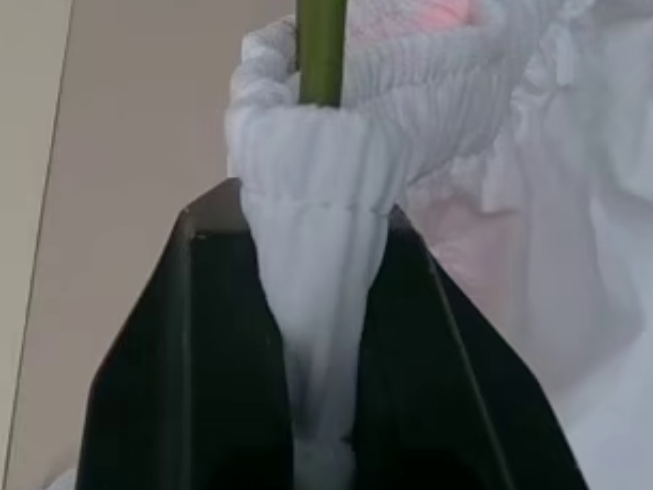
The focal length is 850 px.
Which is further into the scene, pixel column 7, row 488 or pixel column 403, row 230?
Answer: pixel column 7, row 488
I wonder if pixel column 380, row 360 is further away from the camera than pixel column 41, row 437.
Answer: no
Which lies at a shorter distance from the camera: pixel column 645, row 135 or pixel column 335, row 326?
Answer: pixel column 335, row 326
How much distance lies between pixel column 420, row 345 and pixel column 7, row 488, point to point? Give it in inches. Say it as you would aloud.
Answer: ten inches
